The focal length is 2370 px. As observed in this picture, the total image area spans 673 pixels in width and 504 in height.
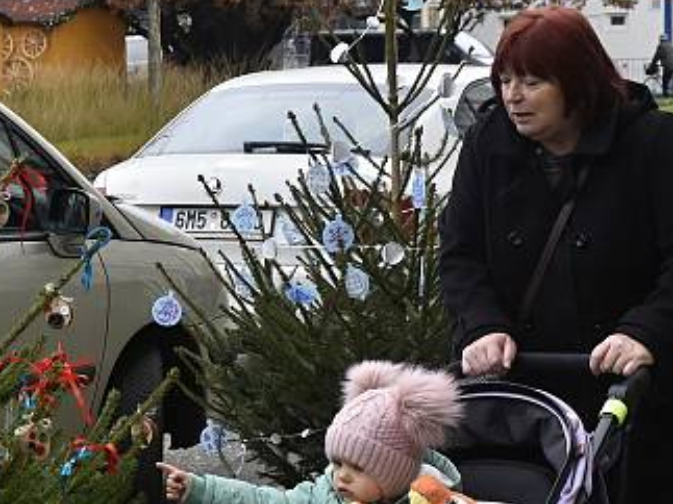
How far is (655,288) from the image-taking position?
522 cm

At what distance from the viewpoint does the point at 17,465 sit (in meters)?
4.28

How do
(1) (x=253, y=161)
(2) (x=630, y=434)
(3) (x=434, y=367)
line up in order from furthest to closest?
(1) (x=253, y=161), (3) (x=434, y=367), (2) (x=630, y=434)

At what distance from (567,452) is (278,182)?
7.44 meters

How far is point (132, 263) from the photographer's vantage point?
8938 mm

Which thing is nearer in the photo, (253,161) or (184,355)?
(184,355)

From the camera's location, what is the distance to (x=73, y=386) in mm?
4330

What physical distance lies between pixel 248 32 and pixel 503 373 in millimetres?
42567

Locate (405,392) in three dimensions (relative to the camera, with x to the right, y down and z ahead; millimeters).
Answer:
(132, 270, 4557)

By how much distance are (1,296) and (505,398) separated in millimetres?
3433

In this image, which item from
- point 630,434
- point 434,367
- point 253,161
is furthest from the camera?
point 253,161

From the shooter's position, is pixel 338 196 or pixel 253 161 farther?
pixel 253 161

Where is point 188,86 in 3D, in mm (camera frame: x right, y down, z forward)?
(-2030, -2271, 32589)

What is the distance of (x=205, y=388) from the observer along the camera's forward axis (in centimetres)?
768

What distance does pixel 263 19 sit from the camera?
4725cm

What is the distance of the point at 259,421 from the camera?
7525 millimetres

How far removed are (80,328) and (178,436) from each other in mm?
891

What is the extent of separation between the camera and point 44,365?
4.38m

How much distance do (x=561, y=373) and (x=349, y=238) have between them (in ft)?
7.44

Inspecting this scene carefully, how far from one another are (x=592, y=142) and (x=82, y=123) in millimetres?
23984

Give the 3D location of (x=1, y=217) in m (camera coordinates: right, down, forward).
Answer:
(-0.66, -0.07, 4.68)

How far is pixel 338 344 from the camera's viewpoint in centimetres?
738

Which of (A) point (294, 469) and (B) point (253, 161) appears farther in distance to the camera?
(B) point (253, 161)
